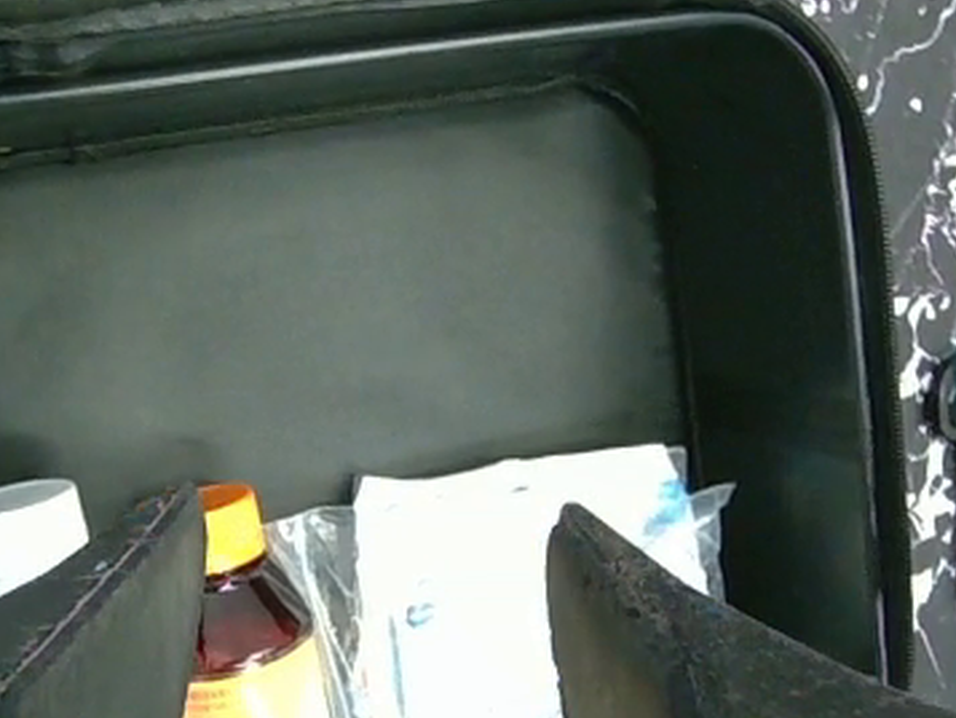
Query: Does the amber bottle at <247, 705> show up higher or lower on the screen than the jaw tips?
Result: lower
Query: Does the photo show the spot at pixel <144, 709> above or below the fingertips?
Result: below
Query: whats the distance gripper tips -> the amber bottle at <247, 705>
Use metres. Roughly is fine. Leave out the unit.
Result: 0.13
